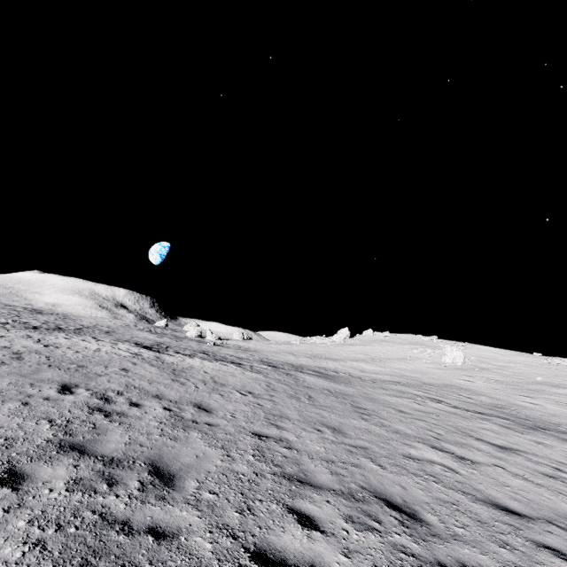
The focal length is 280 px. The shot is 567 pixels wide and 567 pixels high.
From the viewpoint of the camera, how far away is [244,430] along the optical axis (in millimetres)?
7520

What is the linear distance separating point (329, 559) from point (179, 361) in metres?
15.9

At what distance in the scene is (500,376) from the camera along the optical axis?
3095 cm

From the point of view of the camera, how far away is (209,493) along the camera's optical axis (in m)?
4.40

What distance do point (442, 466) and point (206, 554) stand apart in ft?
22.2

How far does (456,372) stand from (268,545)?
35847 millimetres

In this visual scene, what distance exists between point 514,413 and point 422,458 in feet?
45.0

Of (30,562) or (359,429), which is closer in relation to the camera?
(30,562)

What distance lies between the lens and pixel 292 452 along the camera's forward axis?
21.7 ft

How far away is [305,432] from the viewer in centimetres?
816

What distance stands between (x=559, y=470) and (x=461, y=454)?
2998mm

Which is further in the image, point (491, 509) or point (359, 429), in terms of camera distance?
point (359, 429)

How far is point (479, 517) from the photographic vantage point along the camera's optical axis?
516cm

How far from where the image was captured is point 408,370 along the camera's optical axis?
3225 centimetres

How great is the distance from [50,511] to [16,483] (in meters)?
0.88

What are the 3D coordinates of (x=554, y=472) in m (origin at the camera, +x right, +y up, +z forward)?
(7.92, -5.54, 8.30)

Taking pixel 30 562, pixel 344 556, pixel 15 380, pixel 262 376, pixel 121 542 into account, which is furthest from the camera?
pixel 262 376

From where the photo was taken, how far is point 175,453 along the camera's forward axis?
218 inches

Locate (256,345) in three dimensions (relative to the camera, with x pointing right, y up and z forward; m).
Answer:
(-5.03, -11.47, 52.81)

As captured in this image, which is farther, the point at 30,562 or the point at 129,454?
the point at 129,454

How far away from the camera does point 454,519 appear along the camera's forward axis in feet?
16.2

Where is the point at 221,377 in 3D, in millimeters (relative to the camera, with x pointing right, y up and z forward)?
(-3158, -4771, 14336)

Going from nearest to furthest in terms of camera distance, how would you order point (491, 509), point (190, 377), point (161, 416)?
point (491, 509) → point (161, 416) → point (190, 377)
